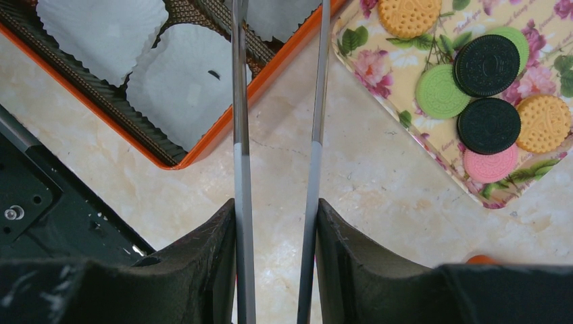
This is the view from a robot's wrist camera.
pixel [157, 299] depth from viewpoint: 4.9 cm
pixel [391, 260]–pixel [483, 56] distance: 21.7 cm
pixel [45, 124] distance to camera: 25.3 cm
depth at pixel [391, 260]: 7.5 cm
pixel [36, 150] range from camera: 25.4 cm
